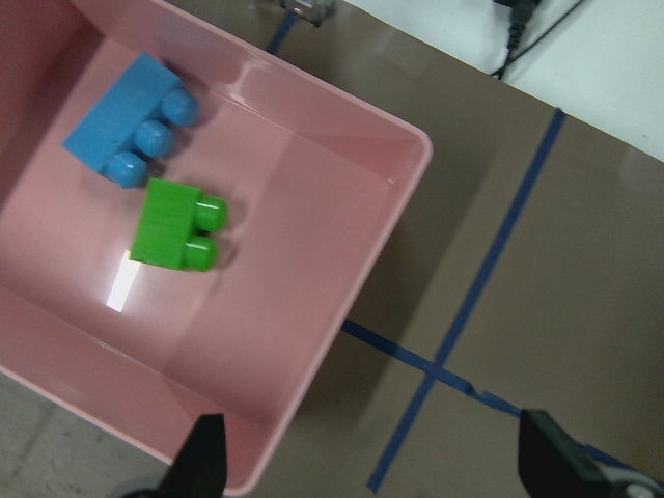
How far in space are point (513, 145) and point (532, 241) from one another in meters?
0.079

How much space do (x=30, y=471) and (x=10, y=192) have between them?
0.222 metres

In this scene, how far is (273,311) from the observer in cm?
37.9

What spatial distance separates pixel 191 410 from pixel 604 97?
0.458 m

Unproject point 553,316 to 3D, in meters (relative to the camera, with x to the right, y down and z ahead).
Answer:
(0.173, 0.054, 0.381)

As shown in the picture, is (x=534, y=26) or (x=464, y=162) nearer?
(x=464, y=162)

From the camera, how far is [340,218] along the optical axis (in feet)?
1.263

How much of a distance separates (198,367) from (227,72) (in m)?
0.223

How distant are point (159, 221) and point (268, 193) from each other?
3.40 inches

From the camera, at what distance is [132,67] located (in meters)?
0.365

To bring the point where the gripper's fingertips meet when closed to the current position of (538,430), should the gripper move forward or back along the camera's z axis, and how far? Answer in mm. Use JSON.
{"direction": "back", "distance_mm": 29}

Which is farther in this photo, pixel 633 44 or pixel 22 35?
pixel 633 44

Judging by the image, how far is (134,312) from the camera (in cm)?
38.0

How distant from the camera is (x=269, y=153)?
0.391m

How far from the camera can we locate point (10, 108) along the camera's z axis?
0.385 meters

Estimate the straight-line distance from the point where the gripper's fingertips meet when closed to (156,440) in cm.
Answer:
18.0

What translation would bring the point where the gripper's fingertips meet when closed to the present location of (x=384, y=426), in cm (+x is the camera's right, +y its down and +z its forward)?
(2.7, 8.1, 21.4)

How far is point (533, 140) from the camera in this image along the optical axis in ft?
1.287

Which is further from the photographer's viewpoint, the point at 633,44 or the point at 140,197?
the point at 633,44

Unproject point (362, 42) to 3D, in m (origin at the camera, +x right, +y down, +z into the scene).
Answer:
(0.023, -0.171, 0.399)

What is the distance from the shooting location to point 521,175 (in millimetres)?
390

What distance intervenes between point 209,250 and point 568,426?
0.307m

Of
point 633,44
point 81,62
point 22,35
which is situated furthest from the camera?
point 633,44

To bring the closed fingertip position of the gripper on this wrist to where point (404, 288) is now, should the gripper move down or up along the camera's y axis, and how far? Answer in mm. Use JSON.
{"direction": "up", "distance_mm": 26}

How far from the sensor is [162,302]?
38.1 centimetres

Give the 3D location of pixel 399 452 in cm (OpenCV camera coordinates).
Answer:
(5.1, 15.8, 37.3)

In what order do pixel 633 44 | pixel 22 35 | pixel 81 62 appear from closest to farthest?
pixel 22 35
pixel 81 62
pixel 633 44
